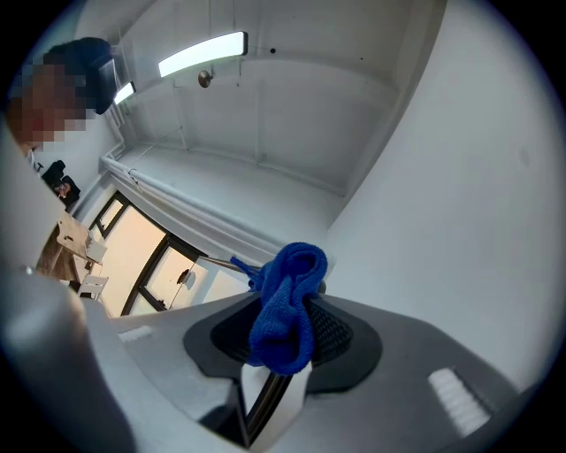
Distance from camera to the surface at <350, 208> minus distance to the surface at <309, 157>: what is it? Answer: -0.63 m.
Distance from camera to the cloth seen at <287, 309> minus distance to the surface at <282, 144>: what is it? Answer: -1.51 m.
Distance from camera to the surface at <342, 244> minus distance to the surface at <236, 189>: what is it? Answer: -0.72 m.
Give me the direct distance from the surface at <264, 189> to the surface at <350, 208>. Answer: 1.03 m.
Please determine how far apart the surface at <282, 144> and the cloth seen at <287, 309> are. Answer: 1.89 m.
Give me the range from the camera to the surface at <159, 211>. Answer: 1.53 m.
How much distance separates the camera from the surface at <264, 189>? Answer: 1.61 m.
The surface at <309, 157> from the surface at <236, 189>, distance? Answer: 1.02 m.
